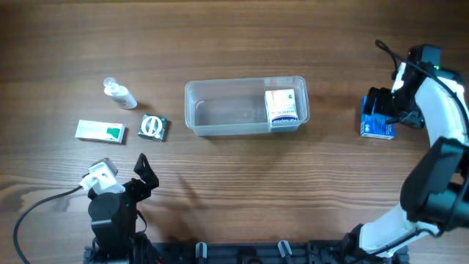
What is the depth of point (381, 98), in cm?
79.4
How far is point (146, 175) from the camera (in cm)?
71.9
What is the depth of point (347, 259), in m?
0.741
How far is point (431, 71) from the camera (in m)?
0.603
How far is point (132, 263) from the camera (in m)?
0.600
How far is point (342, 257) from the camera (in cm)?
73.6
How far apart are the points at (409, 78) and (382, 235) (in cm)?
29.9
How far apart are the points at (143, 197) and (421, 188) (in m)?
0.537
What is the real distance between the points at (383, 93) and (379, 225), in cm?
32.9
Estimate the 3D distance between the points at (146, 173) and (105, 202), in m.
0.136
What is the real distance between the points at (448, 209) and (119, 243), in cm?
54.2
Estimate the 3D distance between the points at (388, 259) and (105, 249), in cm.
55.6
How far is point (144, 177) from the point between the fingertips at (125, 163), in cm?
10.0
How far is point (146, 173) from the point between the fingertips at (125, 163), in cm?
10.0
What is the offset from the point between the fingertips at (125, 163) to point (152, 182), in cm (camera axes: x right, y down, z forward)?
7.6, 3.7, -5.6
